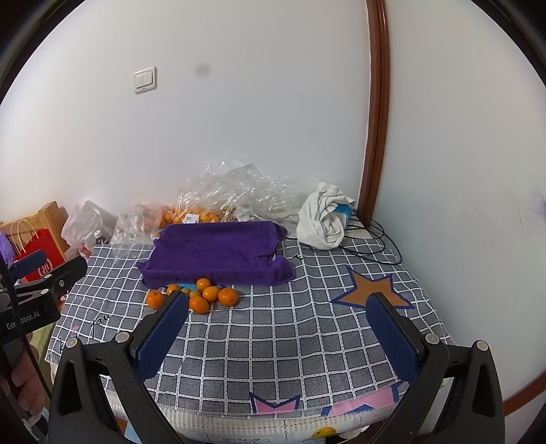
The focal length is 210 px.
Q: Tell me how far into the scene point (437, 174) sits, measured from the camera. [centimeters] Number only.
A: 40.3
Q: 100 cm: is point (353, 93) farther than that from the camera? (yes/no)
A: no
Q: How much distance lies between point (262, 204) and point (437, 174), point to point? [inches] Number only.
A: 21.4
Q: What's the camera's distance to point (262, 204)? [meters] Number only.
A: 0.695
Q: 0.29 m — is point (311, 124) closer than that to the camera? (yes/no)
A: no
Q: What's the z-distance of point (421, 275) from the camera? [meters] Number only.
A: 0.487
